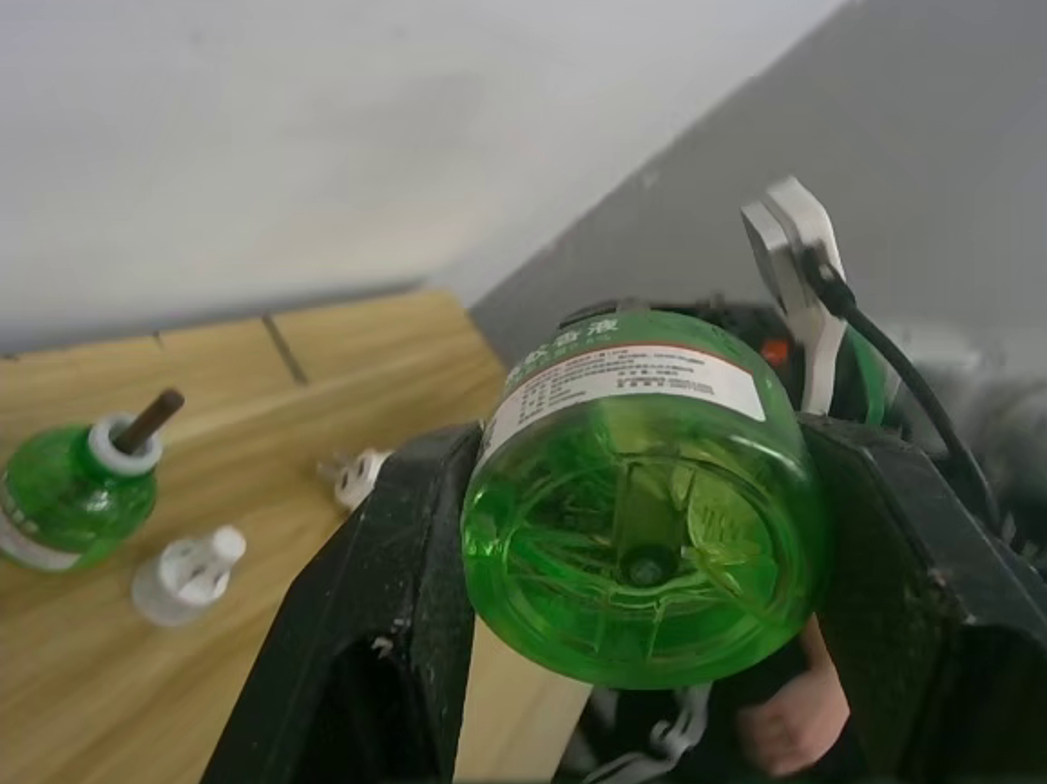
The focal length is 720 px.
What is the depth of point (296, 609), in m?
0.06
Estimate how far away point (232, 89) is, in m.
0.24
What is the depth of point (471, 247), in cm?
60.8
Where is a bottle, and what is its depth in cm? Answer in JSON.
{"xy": [645, 538], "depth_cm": 8.0}
